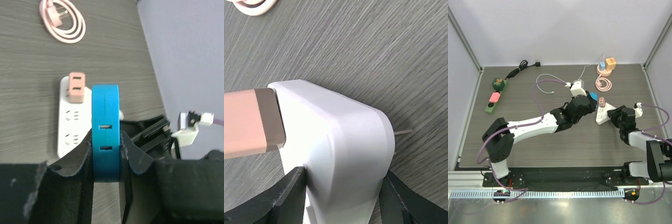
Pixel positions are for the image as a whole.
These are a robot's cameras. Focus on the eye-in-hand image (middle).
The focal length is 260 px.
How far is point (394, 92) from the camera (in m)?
0.170
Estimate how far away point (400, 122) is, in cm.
16.7
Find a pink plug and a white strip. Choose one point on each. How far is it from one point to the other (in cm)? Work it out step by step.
Pink plug: at (242, 124), depth: about 16.5 cm
White strip: at (334, 152), depth: about 10.8 cm
Gap across the image: about 6.4 cm
Depth gap = 16.5 - 10.8 = 5.7 cm
Distance = sqrt(gap across the image^2 + depth gap^2) = sqrt(6.4^2 + 5.7^2) = 8.6 cm
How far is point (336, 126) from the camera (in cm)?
11.0
